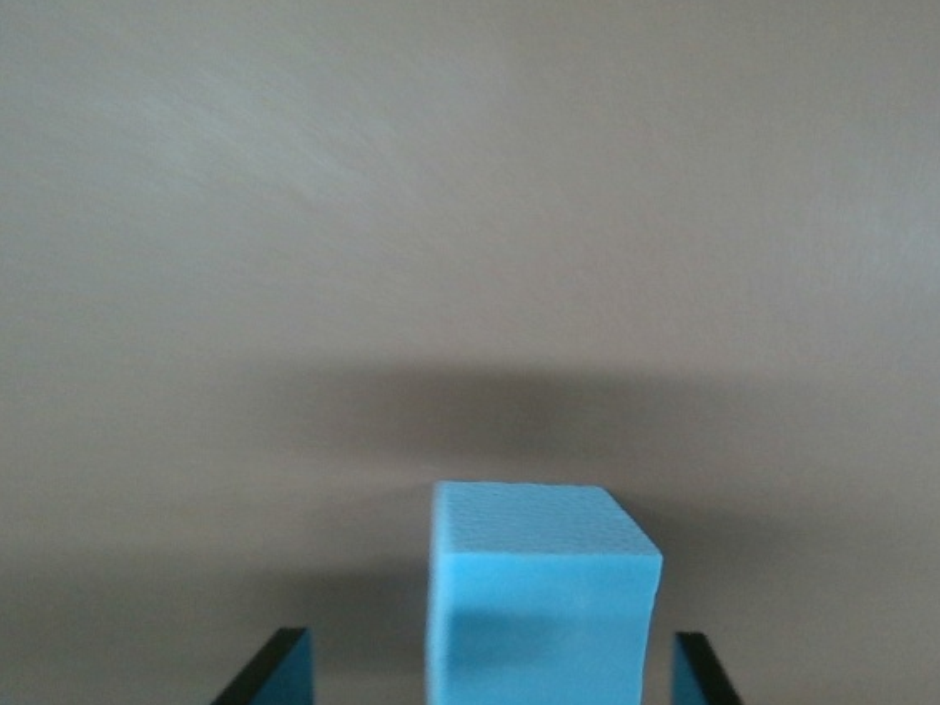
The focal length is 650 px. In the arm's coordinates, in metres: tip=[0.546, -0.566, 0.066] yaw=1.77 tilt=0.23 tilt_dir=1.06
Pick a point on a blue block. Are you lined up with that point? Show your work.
Blue block: pixel (539, 616)
Where the gripper would land: (493, 646)
Error right in the image ~ 0.011 m
Error up in the image ~ 0.012 m
Image right, in the arm's axes = (cos(yaw), sin(yaw)) = (cos(1.77), sin(1.77)) = (-0.198, 0.980)
Image up, in the arm's axes = (-sin(yaw), cos(yaw)) = (-0.980, -0.198)
Move = error right * image right + error up * image up = 0.011 * (-0.198, 0.980) + 0.012 * (-0.980, -0.198) = (-0.014, 0.008) m
Target = tip + move = (0.546, -0.566) + (-0.014, 0.008) = (0.532, -0.558) m
Distance to move = sqrt((-0.014)**2 + 0.008**2) = 0.016 m
Lined up (within 0.02 m)? 0.016 < 0.02, so yes
